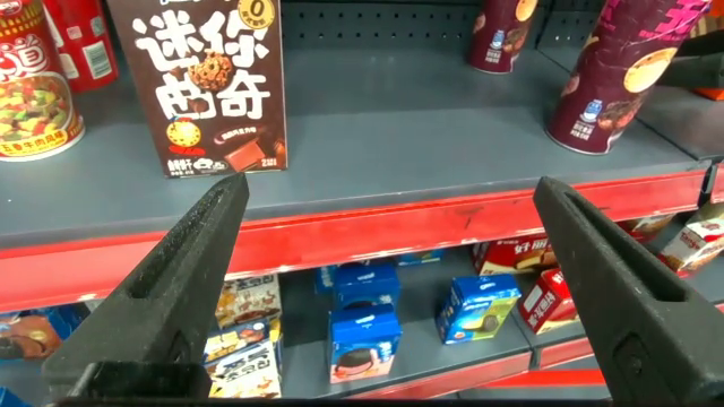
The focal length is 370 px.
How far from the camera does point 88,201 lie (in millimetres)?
256

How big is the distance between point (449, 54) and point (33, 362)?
720 mm

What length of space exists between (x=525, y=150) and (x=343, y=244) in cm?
20.2

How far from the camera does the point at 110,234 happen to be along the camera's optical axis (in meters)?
0.245

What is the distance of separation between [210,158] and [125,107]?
0.437ft

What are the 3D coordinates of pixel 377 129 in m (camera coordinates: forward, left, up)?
(0.359, -0.013, 0.076)

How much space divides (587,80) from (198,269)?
1.169 ft

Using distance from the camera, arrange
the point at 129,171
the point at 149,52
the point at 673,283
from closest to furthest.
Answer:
1. the point at 673,283
2. the point at 149,52
3. the point at 129,171

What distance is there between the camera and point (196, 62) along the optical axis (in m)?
0.225

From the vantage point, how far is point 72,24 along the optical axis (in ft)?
1.038

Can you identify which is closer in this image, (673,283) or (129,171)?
(673,283)

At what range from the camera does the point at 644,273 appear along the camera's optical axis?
0.088 meters

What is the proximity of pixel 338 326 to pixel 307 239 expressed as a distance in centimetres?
26.3

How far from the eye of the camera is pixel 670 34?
287mm

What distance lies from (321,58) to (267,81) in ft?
0.800

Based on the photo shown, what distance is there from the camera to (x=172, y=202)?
0.263 meters

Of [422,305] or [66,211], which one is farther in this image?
[422,305]

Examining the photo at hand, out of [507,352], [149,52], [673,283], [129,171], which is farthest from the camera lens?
[507,352]

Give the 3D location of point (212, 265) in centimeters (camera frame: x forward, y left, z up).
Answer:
(9.6, 3.9, -1.4)

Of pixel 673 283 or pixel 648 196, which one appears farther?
pixel 648 196

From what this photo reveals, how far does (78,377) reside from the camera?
0.061m

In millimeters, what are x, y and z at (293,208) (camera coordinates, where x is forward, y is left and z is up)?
(274, 50, 1)

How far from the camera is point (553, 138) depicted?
374 mm
